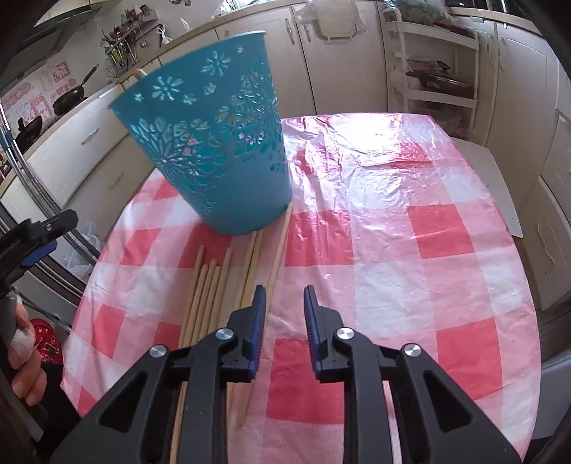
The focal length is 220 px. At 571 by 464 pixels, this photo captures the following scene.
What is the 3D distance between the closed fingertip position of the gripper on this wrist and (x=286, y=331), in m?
0.029

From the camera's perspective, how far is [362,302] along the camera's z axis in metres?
0.141

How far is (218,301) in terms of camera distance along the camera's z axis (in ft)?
0.546

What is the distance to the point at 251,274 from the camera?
176 mm

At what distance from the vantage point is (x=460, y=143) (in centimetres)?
46.0

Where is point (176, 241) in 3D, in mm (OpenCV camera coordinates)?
(-121, 3, 223)

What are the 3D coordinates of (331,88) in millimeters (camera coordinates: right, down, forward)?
(220, -716, 852)

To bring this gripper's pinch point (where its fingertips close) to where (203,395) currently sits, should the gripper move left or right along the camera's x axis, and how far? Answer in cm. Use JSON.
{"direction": "left", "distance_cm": 2.5}

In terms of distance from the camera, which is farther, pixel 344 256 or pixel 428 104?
pixel 428 104

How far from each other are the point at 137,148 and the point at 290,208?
1432 mm

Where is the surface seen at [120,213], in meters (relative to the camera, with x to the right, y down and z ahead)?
(-0.995, -0.156, 1.046)

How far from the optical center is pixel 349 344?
7.2 cm

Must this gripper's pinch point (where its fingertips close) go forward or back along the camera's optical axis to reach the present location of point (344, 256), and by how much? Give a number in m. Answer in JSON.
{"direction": "forward", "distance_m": 0.037}

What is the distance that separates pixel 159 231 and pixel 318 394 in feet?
0.801

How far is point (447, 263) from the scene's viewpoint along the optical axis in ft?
0.451

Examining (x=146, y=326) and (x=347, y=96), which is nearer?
(x=146, y=326)

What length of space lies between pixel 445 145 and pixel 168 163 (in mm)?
318

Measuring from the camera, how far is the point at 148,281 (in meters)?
0.196

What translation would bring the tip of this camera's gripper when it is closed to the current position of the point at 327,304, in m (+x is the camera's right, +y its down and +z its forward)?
(0.028, 0.009, 0.018)

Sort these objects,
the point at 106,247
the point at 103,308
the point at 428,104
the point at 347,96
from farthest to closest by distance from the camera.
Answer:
the point at 347,96, the point at 428,104, the point at 106,247, the point at 103,308

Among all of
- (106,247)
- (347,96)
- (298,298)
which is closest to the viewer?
(298,298)

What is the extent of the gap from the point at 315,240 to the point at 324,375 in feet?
0.413

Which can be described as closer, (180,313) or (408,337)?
(408,337)

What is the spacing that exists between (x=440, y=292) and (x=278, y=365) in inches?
4.95

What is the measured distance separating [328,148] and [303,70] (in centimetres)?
85.7

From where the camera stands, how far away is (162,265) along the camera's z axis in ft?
0.674

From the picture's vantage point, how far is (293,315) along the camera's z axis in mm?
148
